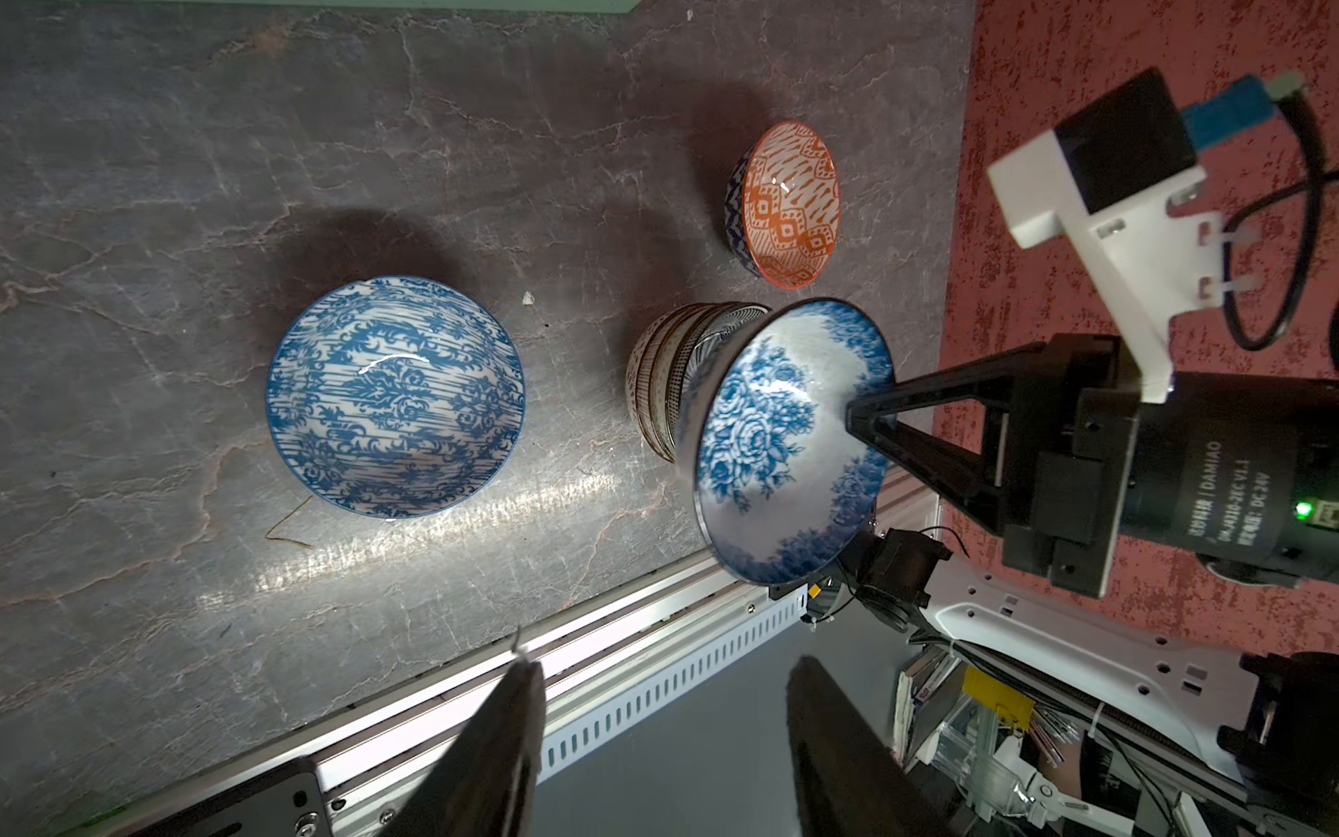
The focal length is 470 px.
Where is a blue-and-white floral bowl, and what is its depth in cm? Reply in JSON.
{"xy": [783, 475], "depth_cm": 25.0}
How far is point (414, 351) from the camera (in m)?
0.280
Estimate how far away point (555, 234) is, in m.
0.328
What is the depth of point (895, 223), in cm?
56.0
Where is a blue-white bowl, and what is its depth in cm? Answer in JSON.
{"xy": [397, 385], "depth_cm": 28.0}
